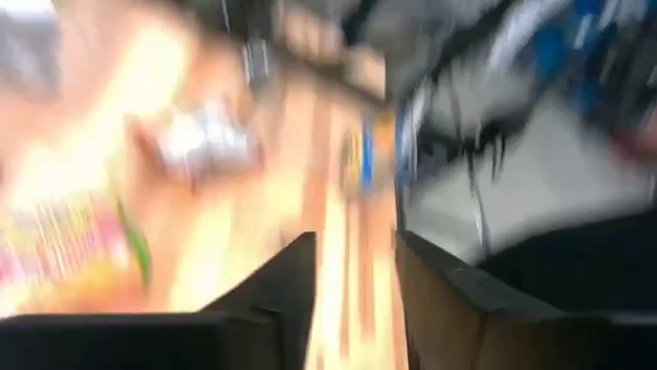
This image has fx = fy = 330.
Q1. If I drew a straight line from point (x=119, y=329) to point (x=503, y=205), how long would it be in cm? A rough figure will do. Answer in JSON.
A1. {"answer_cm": 291}

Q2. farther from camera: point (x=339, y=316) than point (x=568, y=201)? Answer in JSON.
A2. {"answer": false}

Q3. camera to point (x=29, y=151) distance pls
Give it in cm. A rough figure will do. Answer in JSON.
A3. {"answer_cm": 34}

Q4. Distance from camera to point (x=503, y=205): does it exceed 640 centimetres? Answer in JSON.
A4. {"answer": false}

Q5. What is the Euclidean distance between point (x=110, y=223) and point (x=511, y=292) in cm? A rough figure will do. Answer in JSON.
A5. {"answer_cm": 39}

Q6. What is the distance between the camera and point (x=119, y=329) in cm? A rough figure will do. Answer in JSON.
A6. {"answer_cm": 3}

